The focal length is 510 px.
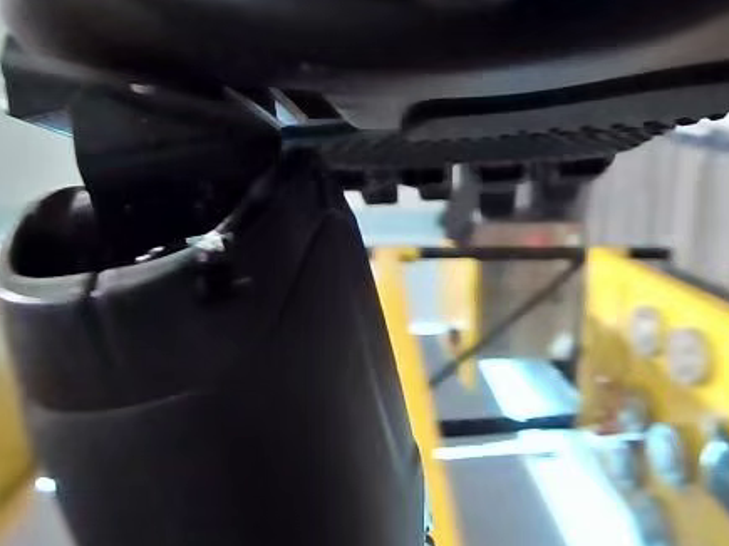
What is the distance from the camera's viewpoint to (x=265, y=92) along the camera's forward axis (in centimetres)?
6.5

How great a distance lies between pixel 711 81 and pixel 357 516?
0.244 feet

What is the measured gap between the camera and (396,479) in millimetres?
81

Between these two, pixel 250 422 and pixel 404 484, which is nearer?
pixel 250 422

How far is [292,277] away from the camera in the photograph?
0.204 ft

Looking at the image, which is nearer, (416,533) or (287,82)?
(287,82)

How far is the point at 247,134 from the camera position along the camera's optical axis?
6.4cm

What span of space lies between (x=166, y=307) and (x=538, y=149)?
0.06 m

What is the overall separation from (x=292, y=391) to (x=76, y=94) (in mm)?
44

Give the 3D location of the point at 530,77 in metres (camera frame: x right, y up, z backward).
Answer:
(0.020, 0.024, -0.059)

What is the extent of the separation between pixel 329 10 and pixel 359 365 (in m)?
0.05

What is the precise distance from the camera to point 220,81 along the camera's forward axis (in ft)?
0.20

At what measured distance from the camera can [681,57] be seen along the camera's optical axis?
0.06 metres

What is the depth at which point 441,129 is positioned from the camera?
0.232ft

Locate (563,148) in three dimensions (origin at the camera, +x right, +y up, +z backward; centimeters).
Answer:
(3.1, 2.0, -7.6)

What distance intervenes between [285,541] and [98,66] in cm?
6.3

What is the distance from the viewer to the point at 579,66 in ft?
0.19

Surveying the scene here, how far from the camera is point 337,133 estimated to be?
0.07m

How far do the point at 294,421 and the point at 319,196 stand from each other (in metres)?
0.03

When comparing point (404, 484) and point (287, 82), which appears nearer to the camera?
point (287, 82)

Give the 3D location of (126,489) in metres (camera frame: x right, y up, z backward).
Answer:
(-0.026, -0.024, -0.060)
